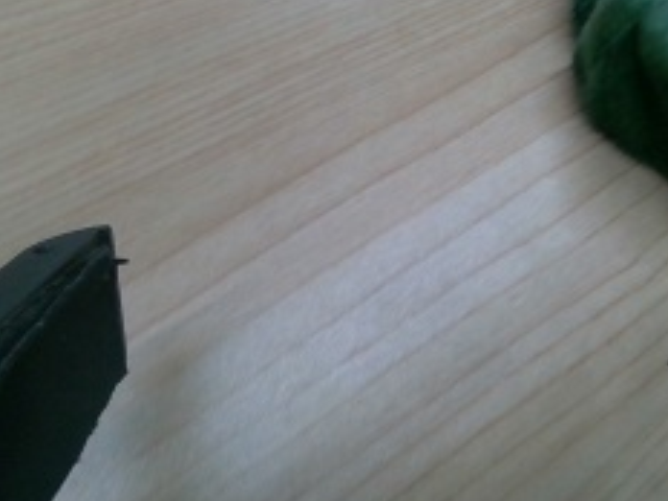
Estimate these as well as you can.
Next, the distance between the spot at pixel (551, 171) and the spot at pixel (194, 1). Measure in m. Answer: 0.10 m
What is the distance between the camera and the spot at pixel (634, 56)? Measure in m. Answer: 0.13 m
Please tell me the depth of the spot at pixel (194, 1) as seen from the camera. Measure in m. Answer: 0.15 m
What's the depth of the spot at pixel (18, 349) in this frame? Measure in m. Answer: 0.07 m
